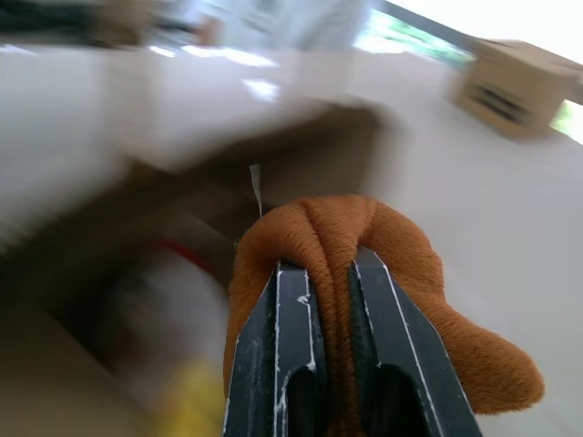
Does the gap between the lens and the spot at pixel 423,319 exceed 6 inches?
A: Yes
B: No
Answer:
B: No
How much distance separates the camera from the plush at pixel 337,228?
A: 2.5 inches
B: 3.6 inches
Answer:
B: 3.6 inches
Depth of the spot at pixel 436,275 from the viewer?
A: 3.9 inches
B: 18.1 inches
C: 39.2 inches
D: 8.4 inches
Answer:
A: 3.9 inches
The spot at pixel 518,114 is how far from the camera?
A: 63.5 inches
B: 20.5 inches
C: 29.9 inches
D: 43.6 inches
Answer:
B: 20.5 inches
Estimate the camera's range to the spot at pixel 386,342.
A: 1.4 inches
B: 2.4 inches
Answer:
B: 2.4 inches
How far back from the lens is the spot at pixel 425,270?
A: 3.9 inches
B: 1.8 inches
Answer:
A: 3.9 inches
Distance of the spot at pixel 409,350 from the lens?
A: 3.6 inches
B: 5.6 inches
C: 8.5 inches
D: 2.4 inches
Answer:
D: 2.4 inches
